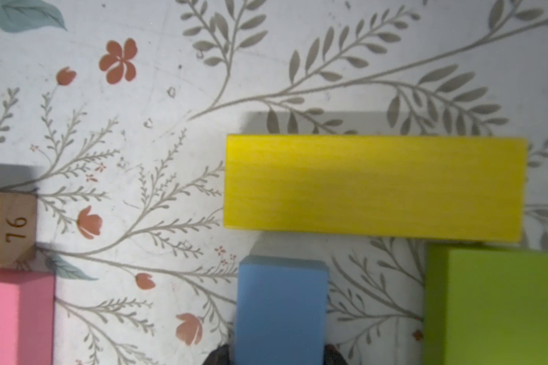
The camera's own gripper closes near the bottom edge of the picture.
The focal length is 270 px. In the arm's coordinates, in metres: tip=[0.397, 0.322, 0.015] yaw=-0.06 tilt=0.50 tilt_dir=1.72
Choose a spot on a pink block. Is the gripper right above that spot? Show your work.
Pink block: at (0, 300)
Going straight down, the gripper lands at: (279, 364)
Gap right in the picture ≈ -0.098 m
Gap up in the picture ≈ 0.020 m
Picture right, in the arm's axes = (cos(yaw), sin(yaw)) = (cos(-0.06), sin(-0.06)) = (0.998, -0.060)
Picture up, in the arm's axes = (-sin(yaw), cos(yaw)) = (0.060, 0.998)
Move = gap right · picture right + gap up · picture up = -0.098 · (0.998, -0.060) + 0.020 · (0.060, 0.998) = (-0.097, 0.026) m
Goal = tip + move = (0.397, 0.322) + (-0.097, 0.026) = (0.300, 0.348) m
Distance to move = √((-0.097)² + 0.026²) = 0.100 m
Lined up (within 0.02 m)? 0.100 ≥ 0.02, so no
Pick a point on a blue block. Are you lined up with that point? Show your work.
Blue block: at (279, 337)
Going straight down, the gripper lands at: (279, 364)
Gap right in the picture ≈ 0.001 m
Gap up in the picture ≈ 0.014 m
Picture right, in the arm's axes = (cos(yaw), sin(yaw)) = (cos(-0.06), sin(-0.06)) = (0.998, -0.060)
Picture up, in the arm's axes = (-sin(yaw), cos(yaw)) = (0.060, 0.998)
Move = gap right · picture right + gap up · picture up = 0.001 · (0.998, -0.060) + 0.014 · (0.060, 0.998) = (0.002, 0.014) m
Goal = tip + move = (0.397, 0.322) + (0.002, 0.014) = (0.399, 0.336) m
Distance to move = √(0.002² + 0.014²) = 0.014 m
Lined up (within 0.02 m)? 0.014 < 0.02, so yes
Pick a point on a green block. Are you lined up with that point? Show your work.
Green block: at (490, 289)
Going straight down, the gripper lands at: (279, 364)
Gap right in the picture ≈ 0.062 m
Gap up in the picture ≈ 0.030 m
Picture right, in the arm's axes = (cos(yaw), sin(yaw)) = (cos(-0.06), sin(-0.06)) = (0.998, -0.060)
Picture up, in the arm's axes = (-sin(yaw), cos(yaw)) = (0.060, 0.998)
Move = gap right · picture right + gap up · picture up = 0.062 · (0.998, -0.060) + 0.030 · (0.060, 0.998) = (0.064, 0.026) m
Goal = tip + move = (0.397, 0.322) + (0.064, 0.026) = (0.461, 0.348) m
Distance to move = √(0.064² + 0.026²) = 0.069 m
Lined up (within 0.02 m)? 0.069 ≥ 0.02, so no
